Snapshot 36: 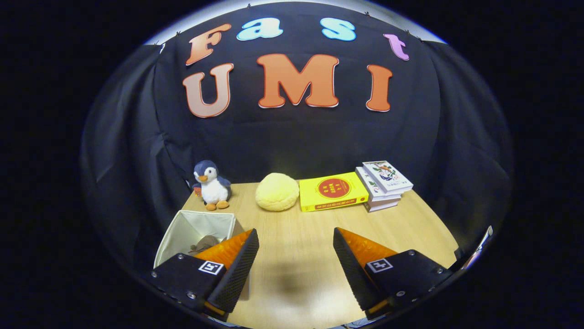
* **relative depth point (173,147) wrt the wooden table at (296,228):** 23 centimeters
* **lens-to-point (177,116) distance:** 63 centimeters
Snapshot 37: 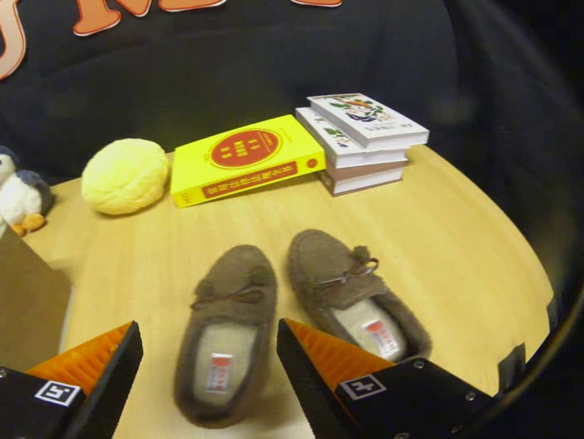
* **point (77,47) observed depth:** 36 centimeters
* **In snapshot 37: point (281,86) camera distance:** 60 centimeters
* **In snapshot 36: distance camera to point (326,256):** 37 centimeters
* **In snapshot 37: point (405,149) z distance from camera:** 46 centimeters
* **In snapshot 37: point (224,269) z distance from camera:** 27 centimeters
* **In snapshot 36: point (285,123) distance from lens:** 67 centimeters
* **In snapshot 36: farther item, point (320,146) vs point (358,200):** point (320,146)
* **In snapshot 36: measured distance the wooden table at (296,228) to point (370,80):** 82 centimeters
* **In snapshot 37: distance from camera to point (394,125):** 47 centimeters
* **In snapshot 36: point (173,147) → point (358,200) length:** 108 centimeters
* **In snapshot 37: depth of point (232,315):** 22 centimeters
